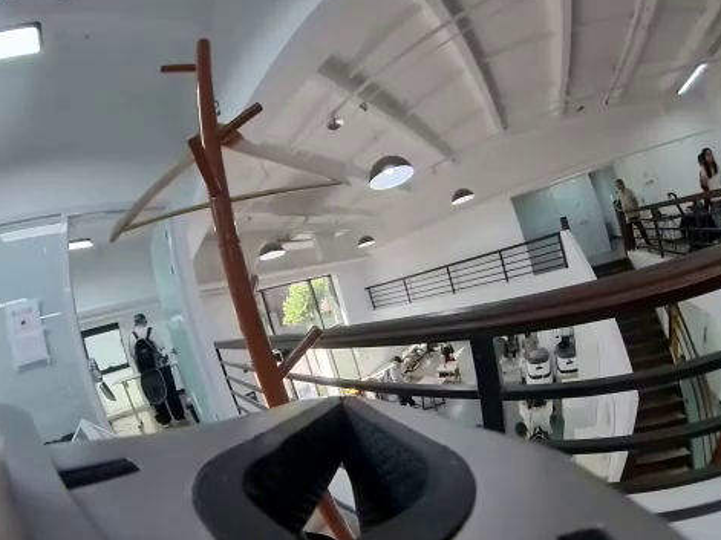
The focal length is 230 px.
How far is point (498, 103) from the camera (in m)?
3.14
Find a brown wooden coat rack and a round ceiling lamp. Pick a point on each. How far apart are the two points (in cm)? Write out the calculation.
Brown wooden coat rack: pixel (222, 217), depth ≈ 31.1 cm
Round ceiling lamp: pixel (386, 172), depth ≈ 224.4 cm
Offset in the image plane ≈ 123.9 cm
Depth offset = 224.4 − 31.1 = 193.3 cm
Distance = √(offset in the image plane² + depth offset²) = √(123.9² + 193.3²) = 229.6 cm
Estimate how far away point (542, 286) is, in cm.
414.9
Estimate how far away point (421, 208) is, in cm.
570.5
